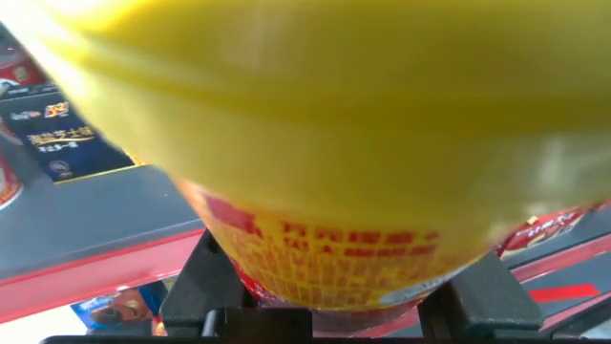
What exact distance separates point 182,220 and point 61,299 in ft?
0.42

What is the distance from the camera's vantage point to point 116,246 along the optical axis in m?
0.29

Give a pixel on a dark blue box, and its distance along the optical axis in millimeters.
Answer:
(57, 143), 324 millimeters

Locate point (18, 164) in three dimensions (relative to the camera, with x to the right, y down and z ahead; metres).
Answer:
(-0.334, -0.010, 0.370)

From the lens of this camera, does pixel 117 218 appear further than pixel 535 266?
No

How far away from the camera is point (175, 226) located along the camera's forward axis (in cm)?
30.6

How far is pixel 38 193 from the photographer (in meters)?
0.34

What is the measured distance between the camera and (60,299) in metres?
0.29

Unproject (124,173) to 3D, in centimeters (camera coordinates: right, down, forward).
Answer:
(-20.8, 0.0, 36.6)

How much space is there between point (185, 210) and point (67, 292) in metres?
0.12

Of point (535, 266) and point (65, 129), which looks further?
point (535, 266)

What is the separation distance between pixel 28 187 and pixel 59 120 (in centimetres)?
10.4

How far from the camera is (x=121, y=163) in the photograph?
0.36m

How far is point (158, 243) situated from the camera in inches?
11.67

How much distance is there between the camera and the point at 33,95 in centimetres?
29.3

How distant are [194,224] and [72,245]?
0.11 meters

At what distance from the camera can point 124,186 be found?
1.146 ft
